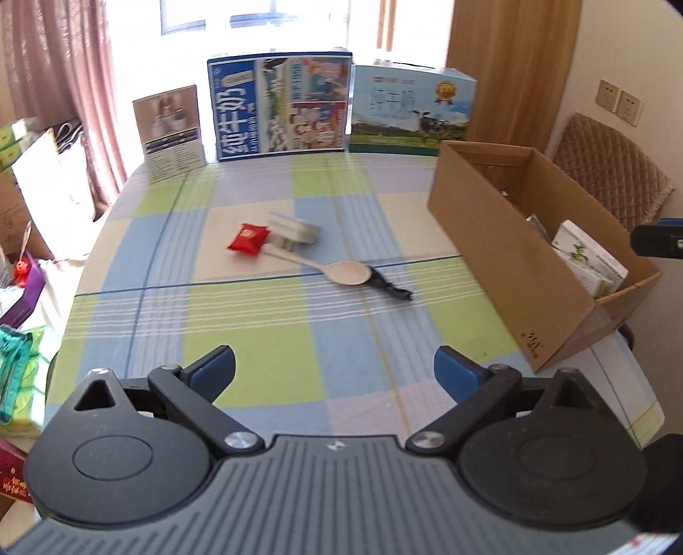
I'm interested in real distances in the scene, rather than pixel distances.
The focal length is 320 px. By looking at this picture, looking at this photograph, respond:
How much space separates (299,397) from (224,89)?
54.3cm

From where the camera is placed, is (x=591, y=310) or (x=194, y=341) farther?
(x=194, y=341)

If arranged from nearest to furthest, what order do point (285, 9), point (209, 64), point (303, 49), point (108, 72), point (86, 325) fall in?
point (86, 325) < point (209, 64) < point (303, 49) < point (108, 72) < point (285, 9)

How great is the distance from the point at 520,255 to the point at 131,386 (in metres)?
0.368

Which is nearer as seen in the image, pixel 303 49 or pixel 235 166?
pixel 303 49

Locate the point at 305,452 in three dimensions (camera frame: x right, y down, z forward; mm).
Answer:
(-6, 36, 56)

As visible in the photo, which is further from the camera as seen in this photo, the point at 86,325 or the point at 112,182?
the point at 112,182

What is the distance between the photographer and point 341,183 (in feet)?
1.890

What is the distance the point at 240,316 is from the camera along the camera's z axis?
1.186 feet

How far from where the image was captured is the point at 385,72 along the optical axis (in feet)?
1.782

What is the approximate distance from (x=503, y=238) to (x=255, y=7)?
6.107 feet

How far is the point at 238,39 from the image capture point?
1.337 metres

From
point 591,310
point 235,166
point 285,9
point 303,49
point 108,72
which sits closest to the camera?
point 591,310

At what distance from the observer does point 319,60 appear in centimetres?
50.8

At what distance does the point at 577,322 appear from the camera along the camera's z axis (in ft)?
0.802

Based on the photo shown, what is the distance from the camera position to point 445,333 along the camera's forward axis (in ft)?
1.172

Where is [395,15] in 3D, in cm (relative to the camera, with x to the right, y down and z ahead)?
(20.1, -85.5, 79.4)

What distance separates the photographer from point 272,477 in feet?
0.159

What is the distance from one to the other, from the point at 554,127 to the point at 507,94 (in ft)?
0.907

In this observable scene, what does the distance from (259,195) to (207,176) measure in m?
0.142

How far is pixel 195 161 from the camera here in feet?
1.929

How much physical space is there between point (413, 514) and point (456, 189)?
453 mm

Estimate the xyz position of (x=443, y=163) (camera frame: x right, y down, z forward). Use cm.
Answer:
(16.6, -16.7, 45.3)
